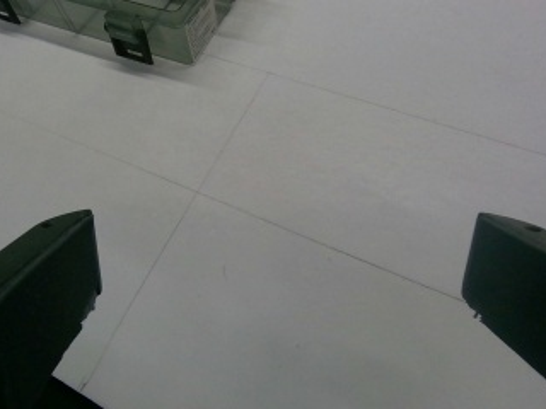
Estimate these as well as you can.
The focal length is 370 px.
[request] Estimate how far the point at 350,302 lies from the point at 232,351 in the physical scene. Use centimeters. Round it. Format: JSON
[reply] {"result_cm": 6}
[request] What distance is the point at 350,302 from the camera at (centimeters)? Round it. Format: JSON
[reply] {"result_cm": 17}
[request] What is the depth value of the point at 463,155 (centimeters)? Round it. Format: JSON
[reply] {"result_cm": 21}
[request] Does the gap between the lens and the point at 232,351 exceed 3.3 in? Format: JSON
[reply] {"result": true}
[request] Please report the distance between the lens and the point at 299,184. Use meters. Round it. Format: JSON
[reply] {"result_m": 0.20}
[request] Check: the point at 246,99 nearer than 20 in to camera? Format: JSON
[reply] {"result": true}
